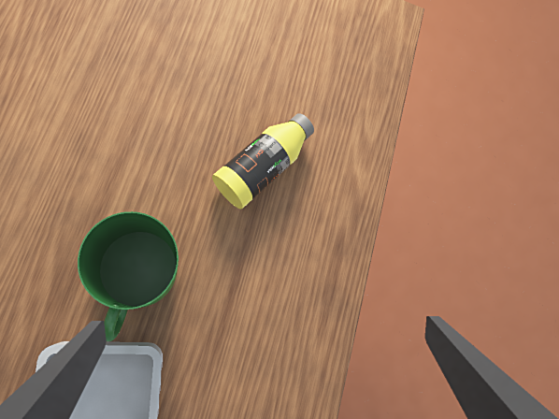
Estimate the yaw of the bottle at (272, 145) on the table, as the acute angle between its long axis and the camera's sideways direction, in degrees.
45

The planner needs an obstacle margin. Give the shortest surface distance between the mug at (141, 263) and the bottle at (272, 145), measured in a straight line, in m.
0.082

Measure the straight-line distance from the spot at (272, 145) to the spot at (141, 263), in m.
0.189

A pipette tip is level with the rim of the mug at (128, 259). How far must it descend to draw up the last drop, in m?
0.103

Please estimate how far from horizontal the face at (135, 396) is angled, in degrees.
0

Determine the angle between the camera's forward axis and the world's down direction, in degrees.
18

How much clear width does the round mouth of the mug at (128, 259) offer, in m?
0.079

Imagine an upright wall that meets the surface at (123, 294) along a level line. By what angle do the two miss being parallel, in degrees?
90

